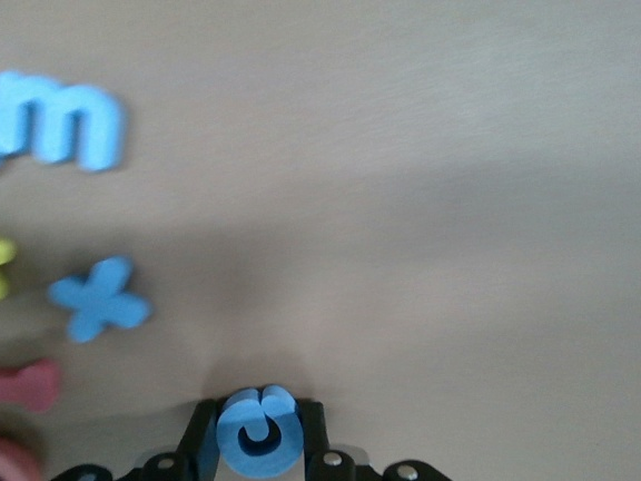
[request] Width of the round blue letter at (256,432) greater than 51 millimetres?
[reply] no
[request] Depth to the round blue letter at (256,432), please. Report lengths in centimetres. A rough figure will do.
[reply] 14 centimetres
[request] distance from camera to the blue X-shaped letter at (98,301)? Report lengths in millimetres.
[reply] 141 millimetres
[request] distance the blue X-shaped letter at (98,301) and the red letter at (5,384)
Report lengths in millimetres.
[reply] 44 millimetres
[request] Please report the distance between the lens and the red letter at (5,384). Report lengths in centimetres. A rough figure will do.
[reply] 14 centimetres
